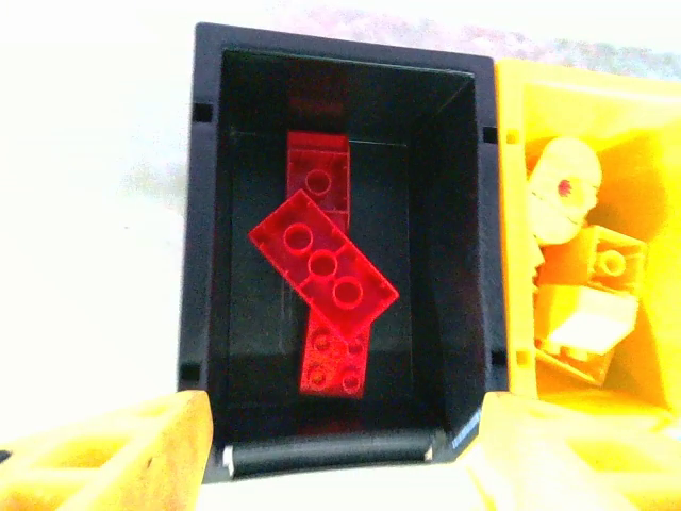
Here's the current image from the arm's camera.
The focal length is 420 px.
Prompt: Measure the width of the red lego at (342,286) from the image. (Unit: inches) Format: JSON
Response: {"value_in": 1.3}

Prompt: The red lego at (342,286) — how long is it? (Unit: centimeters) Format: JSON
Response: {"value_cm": 6.3}

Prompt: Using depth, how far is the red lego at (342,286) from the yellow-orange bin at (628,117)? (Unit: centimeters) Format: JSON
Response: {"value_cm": 16.6}

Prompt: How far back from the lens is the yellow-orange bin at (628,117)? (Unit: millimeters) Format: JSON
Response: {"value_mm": 206}

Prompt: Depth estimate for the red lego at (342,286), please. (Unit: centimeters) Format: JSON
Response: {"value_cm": 18.2}

